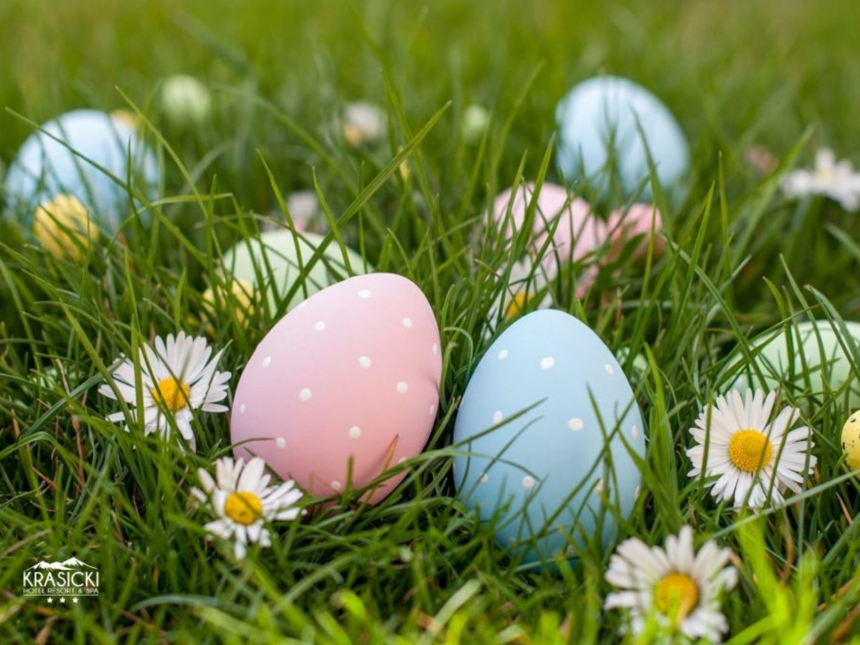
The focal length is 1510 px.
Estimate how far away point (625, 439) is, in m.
0.349
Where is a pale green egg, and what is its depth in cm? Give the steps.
Pixel: (291, 266)
Edges: (222, 266), (371, 267)
Apparent span = √((371 - 222)² + (267 - 266)²) = 149 px
True span ≈ 4.2 cm
Distance = focal length · true span / apparent span = 1510 · 4.2 / 149 = 42.6 cm
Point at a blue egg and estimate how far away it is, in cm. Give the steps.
Pixel: (549, 439)
Edges: (547, 310), (549, 561)
Apparent span = √((549 - 547)² + (561 - 310)²) = 251 px
True span ≈ 5.9 cm
Distance = focal length · true span / apparent span = 1510 · 5.9 / 251 = 35.5 cm
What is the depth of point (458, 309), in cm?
39.9
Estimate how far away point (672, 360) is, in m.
0.411
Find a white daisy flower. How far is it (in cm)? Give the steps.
Pixel: (751, 450)
Edges: (696, 424), (806, 474)
Apparent span = √((806 - 696)² + (474 - 424)²) = 121 px
True span ≈ 3.0 cm
Distance = focal length · true span / apparent span = 1510 · 3.0 / 121 = 37.4 cm
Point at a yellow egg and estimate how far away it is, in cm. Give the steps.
Pixel: (64, 226)
Edges: (43, 202), (84, 248)
Apparent span = √((84 - 43)² + (248 - 202)²) = 62 px
True span ≈ 1.9 cm
Distance = focal length · true span / apparent span = 1510 · 1.9 / 62 = 46.3 cm
